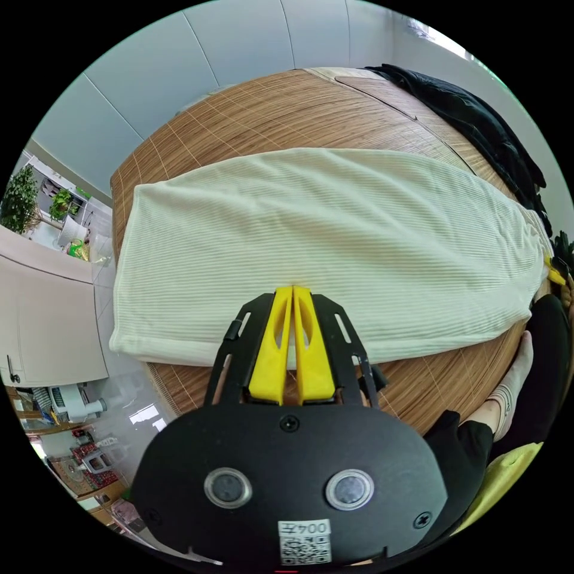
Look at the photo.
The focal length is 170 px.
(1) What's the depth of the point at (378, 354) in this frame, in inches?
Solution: 6.9 inches
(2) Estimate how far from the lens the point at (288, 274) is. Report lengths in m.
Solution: 0.215 metres
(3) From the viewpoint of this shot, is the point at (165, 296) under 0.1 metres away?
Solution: no
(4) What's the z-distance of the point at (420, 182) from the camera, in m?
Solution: 0.206 metres
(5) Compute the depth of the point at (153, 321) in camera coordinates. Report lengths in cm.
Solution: 22.4 centimetres
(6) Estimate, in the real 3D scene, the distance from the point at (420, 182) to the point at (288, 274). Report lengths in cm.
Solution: 29.0 centimetres
